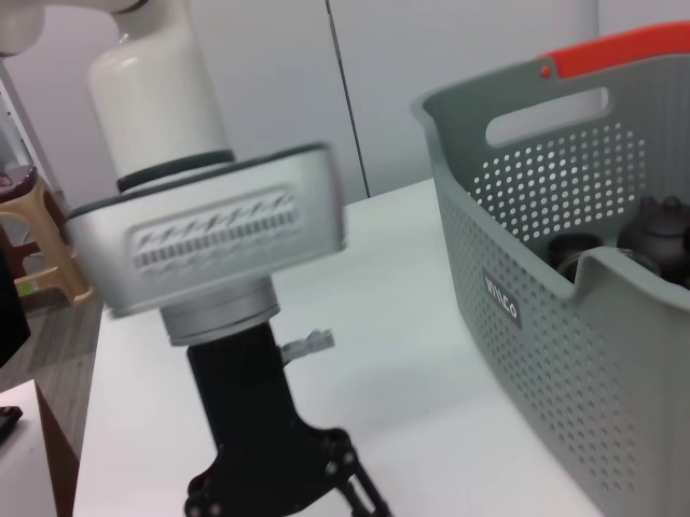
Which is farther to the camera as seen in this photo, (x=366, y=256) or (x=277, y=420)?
(x=366, y=256)

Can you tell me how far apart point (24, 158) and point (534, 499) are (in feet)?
11.578

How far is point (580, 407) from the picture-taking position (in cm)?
36.2

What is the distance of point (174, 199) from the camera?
283 millimetres

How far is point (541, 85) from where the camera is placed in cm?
55.6

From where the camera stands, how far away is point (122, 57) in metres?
0.319

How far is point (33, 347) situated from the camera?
2048 mm

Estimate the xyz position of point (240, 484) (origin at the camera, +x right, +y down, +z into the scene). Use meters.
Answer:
(-0.054, 0.109, 0.322)

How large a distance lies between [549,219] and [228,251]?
40.3 cm

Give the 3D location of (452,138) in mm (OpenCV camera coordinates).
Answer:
(85, -104, 548)

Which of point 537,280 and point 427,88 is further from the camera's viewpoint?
point 427,88

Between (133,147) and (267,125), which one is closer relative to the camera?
(133,147)

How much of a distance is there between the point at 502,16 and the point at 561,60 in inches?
12.88

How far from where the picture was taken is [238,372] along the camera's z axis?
318 millimetres

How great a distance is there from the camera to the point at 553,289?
330mm

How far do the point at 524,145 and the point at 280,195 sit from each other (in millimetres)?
345

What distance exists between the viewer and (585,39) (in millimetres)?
876

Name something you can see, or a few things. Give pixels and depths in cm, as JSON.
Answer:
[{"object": "bin", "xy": [539, 324], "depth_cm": 37.3}]
